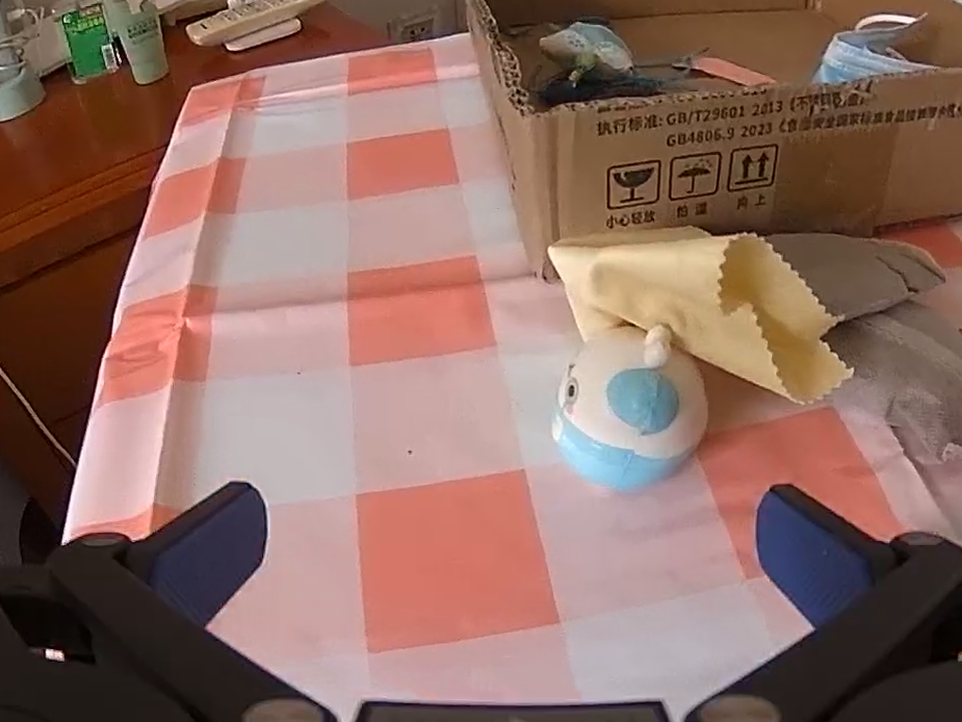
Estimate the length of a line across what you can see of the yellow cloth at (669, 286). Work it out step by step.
Actual size: about 8.5 cm
Opposite edges: (551, 251), (824, 333)
Apparent size = sqrt((824 - 551)^2 + (333 - 251)^2) = 285 px
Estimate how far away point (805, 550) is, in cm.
11.2
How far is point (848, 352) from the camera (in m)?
0.25
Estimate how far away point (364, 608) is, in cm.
21.3
